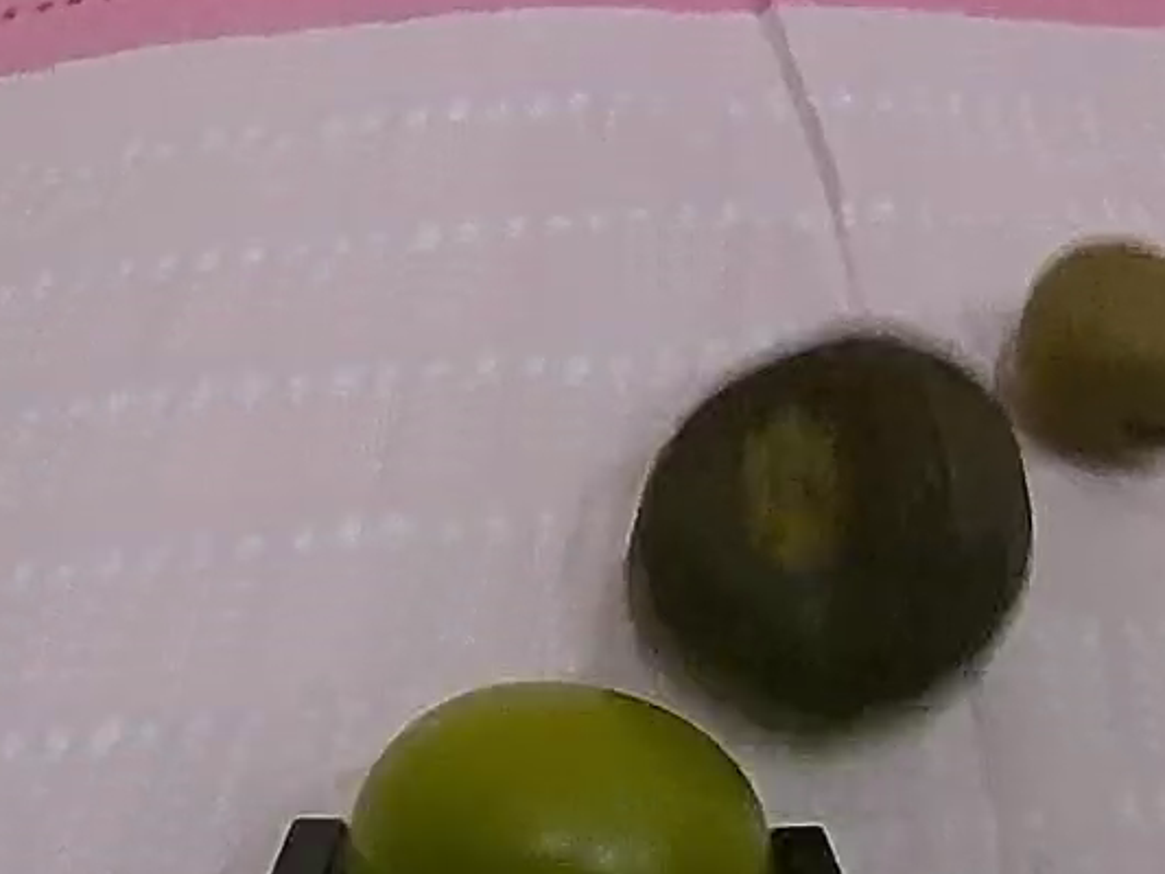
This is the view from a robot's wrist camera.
Suppose the dark fruit located at [829, 551] was accidentally set down in the green tomato located at [562, 857]'s spot. To return it, should it go left or right in this view?
=> Right
To tow the dark fruit located at [829, 551] farther from the green tomato located at [562, 857], which way should the robot drag it, left or right?
=> Right
If someone viewed this photo upside down, would the green tomato located at [562, 857] look lower than the dark fruit located at [829, 551] to them?
=> No
